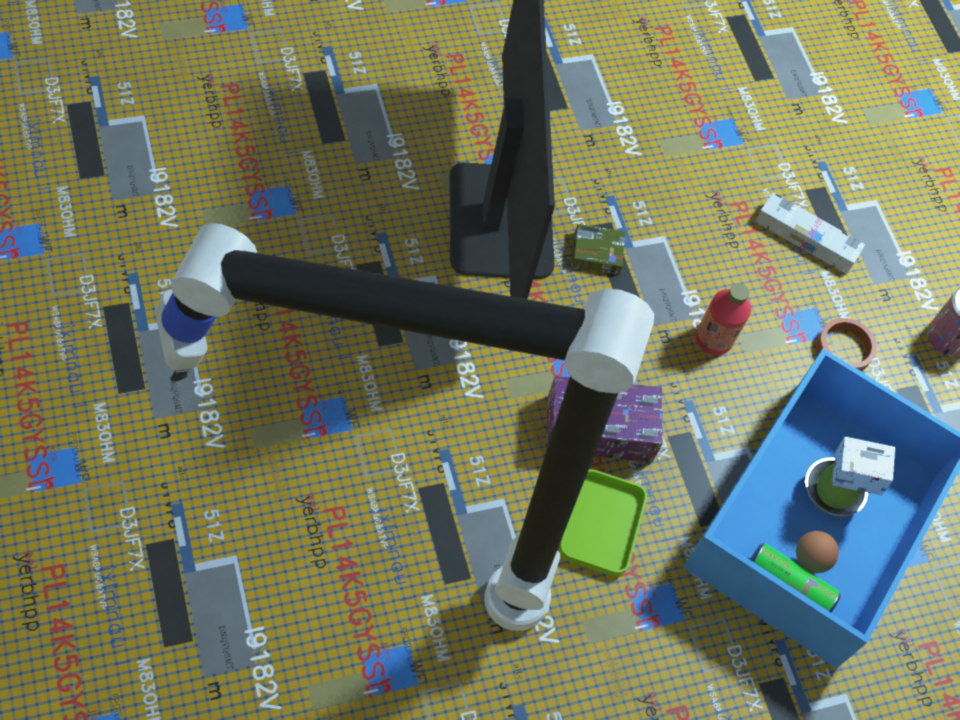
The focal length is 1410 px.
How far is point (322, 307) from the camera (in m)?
1.472
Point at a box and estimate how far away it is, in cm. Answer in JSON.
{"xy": [863, 466], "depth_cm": 204.3}
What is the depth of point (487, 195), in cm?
227.1
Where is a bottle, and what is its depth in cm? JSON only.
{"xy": [724, 320], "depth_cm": 217.0}
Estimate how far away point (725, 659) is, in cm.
201.2
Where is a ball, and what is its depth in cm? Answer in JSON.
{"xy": [817, 552], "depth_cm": 202.6}
